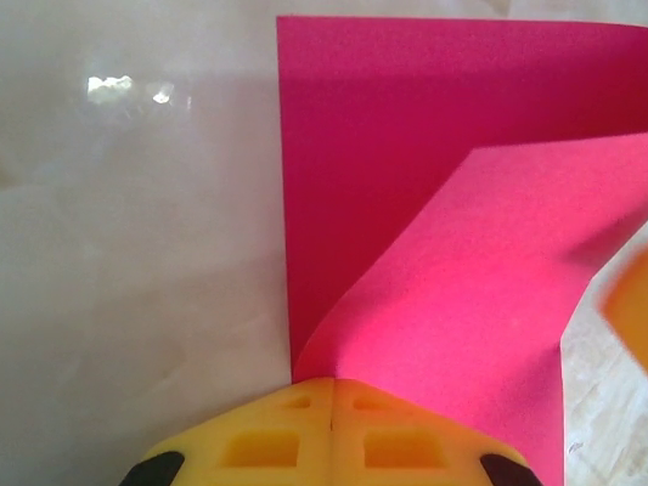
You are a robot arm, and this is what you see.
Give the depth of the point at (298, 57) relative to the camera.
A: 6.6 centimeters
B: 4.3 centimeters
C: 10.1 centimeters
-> A
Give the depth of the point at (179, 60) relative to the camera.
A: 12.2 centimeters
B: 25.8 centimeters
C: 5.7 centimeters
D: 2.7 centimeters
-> C
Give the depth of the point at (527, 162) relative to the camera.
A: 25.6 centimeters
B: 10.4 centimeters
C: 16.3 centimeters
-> B
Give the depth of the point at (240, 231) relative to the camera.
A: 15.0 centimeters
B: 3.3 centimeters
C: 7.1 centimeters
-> C
